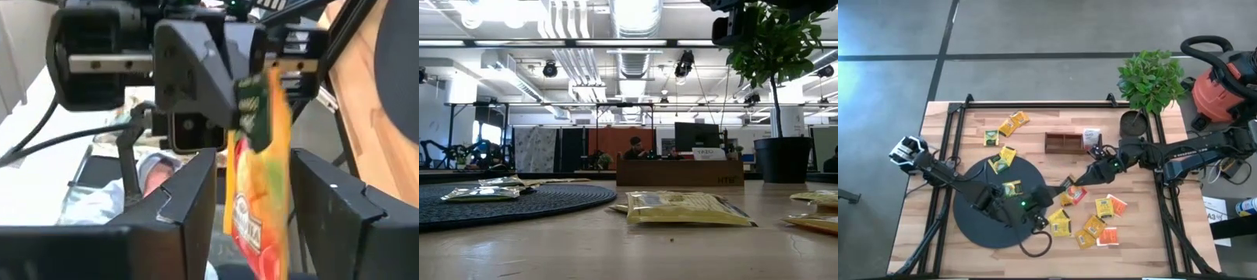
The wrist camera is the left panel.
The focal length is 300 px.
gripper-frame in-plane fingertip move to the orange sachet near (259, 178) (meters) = right 0.000, down 0.005
